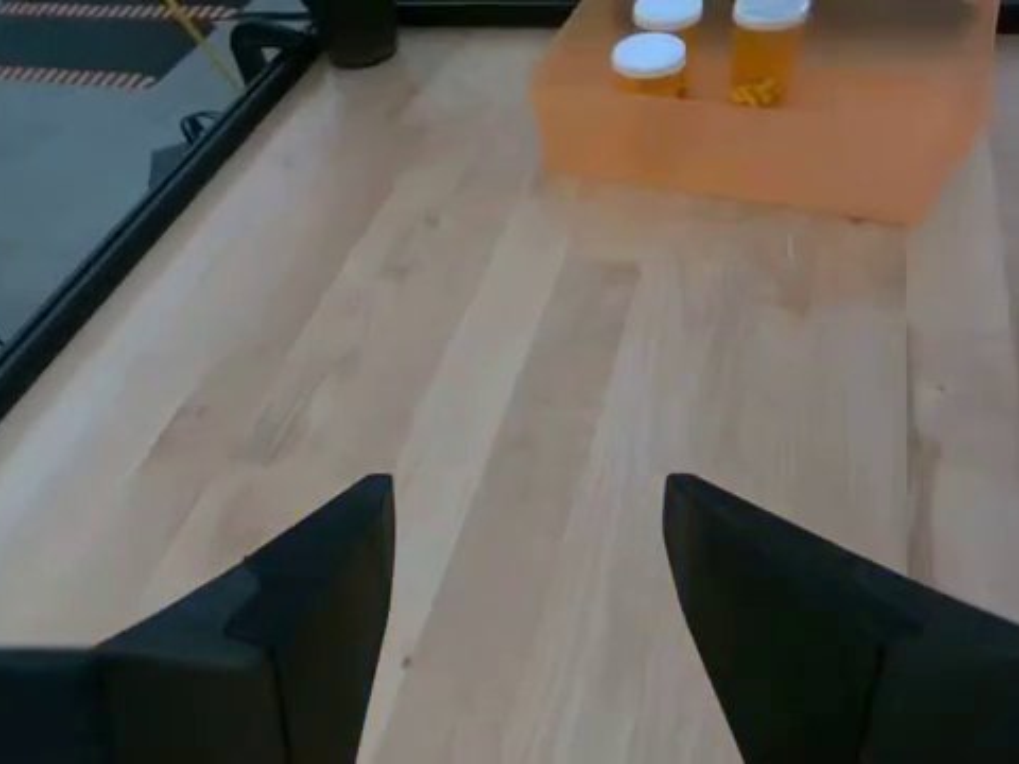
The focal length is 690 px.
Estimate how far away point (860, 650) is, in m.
0.061
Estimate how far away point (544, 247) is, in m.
0.432
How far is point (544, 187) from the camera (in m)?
0.469
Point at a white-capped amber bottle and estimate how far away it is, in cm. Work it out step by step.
Location: (650, 51)
Edges: (612, 64), (684, 64)
Apparent size = 684 - 612 = 72 px
Physical size ~ 4.4 cm
Distance = focal length * physical size / apparent size = 690 * 4.4 / 72 = 42.2 cm
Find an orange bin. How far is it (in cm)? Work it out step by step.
Location: (854, 149)
Edges: (536, 111), (988, 111)
Apparent size = 988 - 536 = 452 px
Physical size ~ 24.1 cm
Distance = focal length * physical size / apparent size = 690 * 24.1 / 452 = 36.8 cm
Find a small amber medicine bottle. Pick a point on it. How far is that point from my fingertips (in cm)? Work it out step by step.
Where the fingertips would meet: pixel (534, 508), depth ~ 11.0 cm
Small amber medicine bottle: pixel (758, 39), depth ~ 43.5 cm
Forward = object depth - fingertip depth = 43.5 - 11.0 = 32.5 cm
Right of the fingertips ~ 17.4 cm
Down from the fingertips ~ -24.2 cm
Straight-line distance = sqrt(forward**2 + right**2 + down**2) = sqrt(32.5**2 + 17.4**2 + (-24.2)**2) = 44.1 cm
